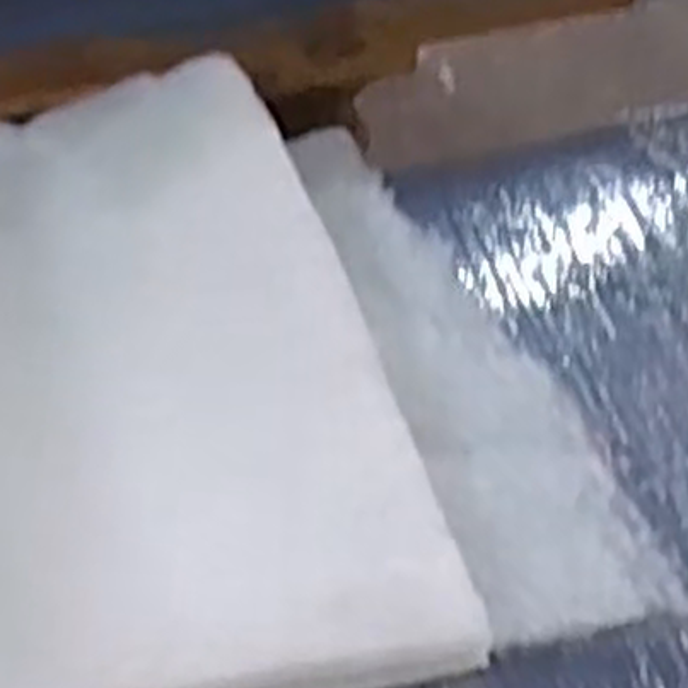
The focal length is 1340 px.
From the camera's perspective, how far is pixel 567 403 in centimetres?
92.9

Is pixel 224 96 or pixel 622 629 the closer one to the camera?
pixel 622 629

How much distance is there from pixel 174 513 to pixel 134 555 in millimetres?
35

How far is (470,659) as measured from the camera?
2.576ft

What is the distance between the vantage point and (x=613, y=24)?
2.103m

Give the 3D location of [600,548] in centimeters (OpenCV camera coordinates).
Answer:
(16.1, 12.8, 84.7)

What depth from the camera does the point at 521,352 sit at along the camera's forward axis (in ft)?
3.133

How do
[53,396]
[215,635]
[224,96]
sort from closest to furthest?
[215,635] → [53,396] → [224,96]

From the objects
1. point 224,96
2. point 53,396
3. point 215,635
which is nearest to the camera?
point 215,635

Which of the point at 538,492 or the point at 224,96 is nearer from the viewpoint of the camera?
the point at 538,492

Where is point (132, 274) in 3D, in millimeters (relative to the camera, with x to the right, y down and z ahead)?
(-143, -47, 907)

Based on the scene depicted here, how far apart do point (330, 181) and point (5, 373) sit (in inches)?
12.52

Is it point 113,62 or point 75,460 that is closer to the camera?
point 75,460

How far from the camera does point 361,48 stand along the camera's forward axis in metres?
1.156

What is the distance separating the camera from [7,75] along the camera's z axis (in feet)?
3.497

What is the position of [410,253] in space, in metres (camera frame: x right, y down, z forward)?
(0.050, -0.068, 1.015)

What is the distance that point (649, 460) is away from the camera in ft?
2.966

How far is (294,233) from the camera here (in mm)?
923

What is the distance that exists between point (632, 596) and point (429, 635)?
0.448ft

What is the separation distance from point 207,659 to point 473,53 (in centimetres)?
153.2

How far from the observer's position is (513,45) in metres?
2.136

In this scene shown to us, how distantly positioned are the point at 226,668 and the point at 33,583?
13.0cm

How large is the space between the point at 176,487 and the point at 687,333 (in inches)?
15.53
